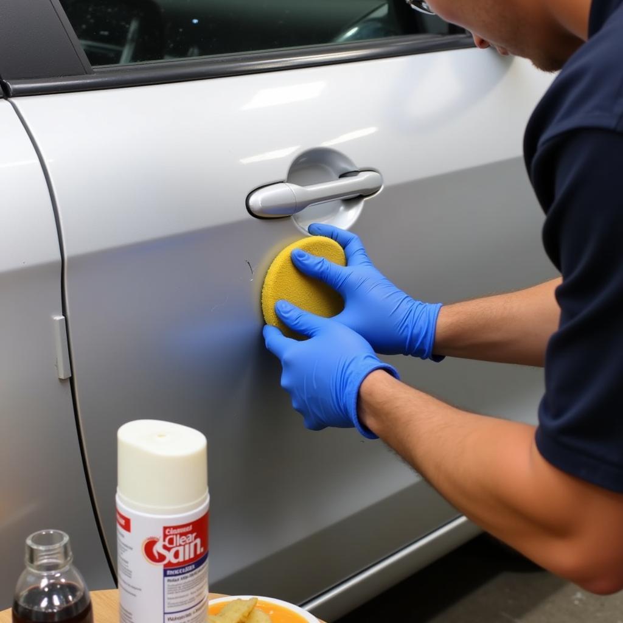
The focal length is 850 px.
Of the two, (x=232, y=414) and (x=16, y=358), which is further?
(x=232, y=414)

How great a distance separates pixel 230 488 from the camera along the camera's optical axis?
4.00 feet

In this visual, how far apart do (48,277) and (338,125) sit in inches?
19.6

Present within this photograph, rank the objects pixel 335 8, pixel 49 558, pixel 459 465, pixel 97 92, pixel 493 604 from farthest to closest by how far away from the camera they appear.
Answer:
pixel 493 604 > pixel 335 8 > pixel 97 92 > pixel 459 465 > pixel 49 558

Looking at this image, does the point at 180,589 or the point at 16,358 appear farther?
the point at 16,358

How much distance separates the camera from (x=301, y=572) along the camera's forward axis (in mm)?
1361

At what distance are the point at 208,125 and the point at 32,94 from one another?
22 cm

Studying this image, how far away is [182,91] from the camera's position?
1.13 m

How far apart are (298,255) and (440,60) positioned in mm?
505

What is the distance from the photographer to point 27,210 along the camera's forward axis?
0.94 meters

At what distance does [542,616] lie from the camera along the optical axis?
1875mm

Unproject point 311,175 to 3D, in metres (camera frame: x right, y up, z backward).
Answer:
(0.00, 0.20, -1.23)

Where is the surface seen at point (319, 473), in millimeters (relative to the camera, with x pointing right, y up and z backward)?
(13, -255, -1346)

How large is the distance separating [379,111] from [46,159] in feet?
1.77

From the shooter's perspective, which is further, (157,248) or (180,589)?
(157,248)

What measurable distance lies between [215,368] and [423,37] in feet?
2.52

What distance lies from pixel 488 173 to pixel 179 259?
25.0 inches

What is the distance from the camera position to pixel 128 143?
1037 mm

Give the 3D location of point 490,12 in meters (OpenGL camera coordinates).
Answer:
(0.21, 0.35, -0.99)

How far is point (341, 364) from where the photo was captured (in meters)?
1.15

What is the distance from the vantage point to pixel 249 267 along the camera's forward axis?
1.14 meters

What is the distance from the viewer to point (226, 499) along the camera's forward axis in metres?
1.22

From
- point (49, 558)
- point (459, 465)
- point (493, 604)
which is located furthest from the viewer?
point (493, 604)
